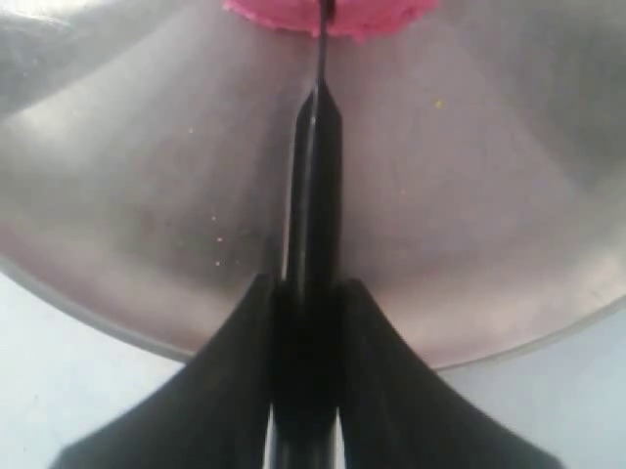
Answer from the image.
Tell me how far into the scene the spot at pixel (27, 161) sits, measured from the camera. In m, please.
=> Approximately 0.118 m
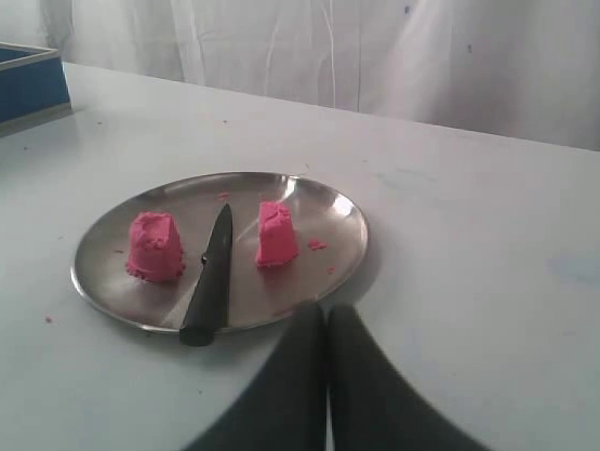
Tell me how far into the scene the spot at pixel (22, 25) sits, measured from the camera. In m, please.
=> Approximately 1.349 m
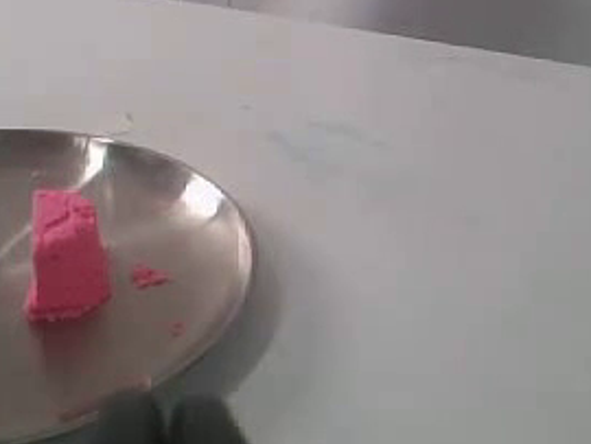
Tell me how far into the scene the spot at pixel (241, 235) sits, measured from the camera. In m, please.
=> Approximately 0.498 m
